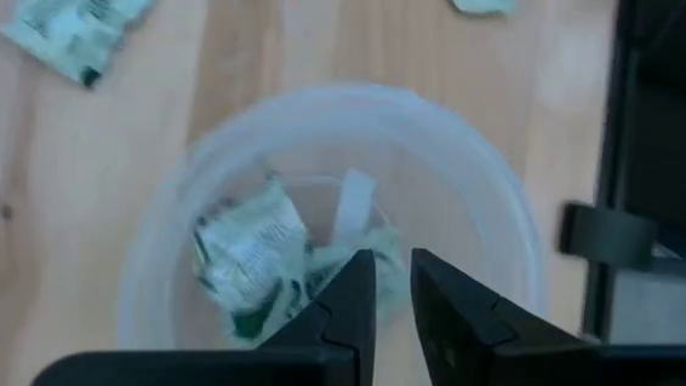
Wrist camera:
<question>Determine whether the point at (75, 23) is positioned at a distance of less than 20 centimeters from the camera. (yes/no)</question>
<answer>Yes.</answer>
<question>How far does the camera sit from the point at (503, 318) (centimetres)? Answer in a sentence.</question>
<answer>The point at (503, 318) sits 6.6 centimeters from the camera.</answer>
<question>I need to know if the point at (525, 194) is closer than 36 centimeters to the camera. (yes/no)</question>
<answer>Yes.</answer>
